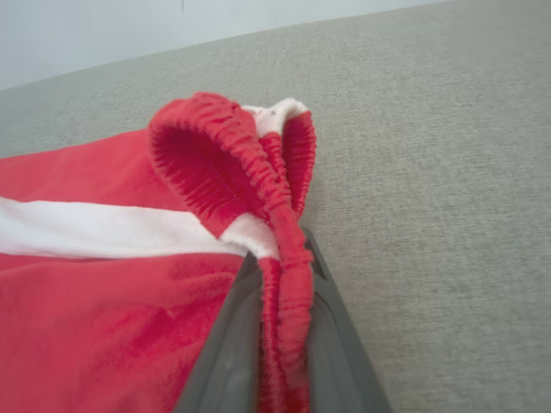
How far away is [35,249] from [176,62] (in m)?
0.213

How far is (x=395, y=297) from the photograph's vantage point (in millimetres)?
111

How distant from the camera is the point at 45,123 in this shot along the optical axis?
0.264 meters

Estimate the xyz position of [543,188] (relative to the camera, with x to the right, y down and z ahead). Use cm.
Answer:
(12.5, -0.9, 12.6)

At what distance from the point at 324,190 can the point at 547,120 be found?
133mm

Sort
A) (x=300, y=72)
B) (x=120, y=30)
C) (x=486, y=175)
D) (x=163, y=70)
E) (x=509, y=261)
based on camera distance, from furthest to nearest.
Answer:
(x=120, y=30) → (x=163, y=70) → (x=300, y=72) → (x=486, y=175) → (x=509, y=261)

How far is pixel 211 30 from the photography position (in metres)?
0.445

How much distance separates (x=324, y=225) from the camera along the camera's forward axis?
0.138m

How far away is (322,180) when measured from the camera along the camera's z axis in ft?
0.510

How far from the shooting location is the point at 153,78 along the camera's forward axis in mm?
279

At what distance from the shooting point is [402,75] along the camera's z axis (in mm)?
209

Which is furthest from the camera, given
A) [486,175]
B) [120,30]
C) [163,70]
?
[120,30]

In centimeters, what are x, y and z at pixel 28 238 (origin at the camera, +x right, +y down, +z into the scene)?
(-13.1, 1.7, 15.7)

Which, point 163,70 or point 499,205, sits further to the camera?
point 163,70

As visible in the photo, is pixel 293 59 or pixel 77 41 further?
pixel 77 41

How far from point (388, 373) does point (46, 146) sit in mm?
276

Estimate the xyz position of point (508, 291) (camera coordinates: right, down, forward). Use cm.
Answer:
(9.0, 3.3, 10.3)

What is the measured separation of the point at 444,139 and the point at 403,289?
9.6 cm

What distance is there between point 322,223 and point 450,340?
0.071m

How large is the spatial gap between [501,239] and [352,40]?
8.64 inches

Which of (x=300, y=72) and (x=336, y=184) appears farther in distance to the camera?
(x=300, y=72)

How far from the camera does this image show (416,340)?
0.330ft

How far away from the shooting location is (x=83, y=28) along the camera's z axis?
1.435ft
